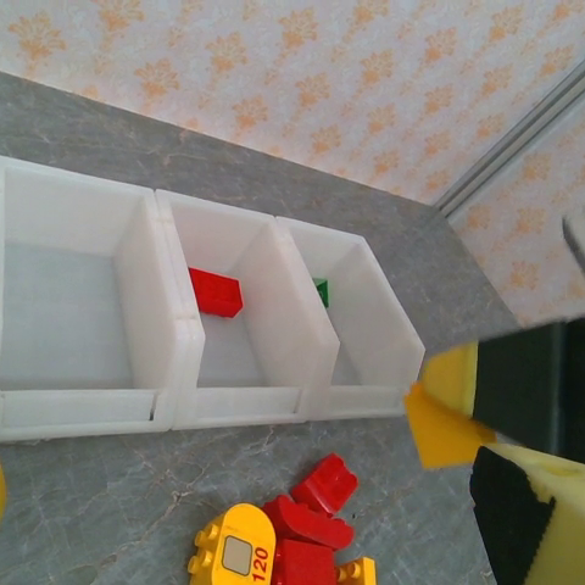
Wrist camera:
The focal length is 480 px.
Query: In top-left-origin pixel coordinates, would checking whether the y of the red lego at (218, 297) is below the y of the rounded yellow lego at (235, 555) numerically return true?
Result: Yes
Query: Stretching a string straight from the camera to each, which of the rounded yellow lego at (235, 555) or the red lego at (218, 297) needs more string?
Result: The red lego
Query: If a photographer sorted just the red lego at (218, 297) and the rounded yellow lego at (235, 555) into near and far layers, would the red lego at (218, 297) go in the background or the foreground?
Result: The background
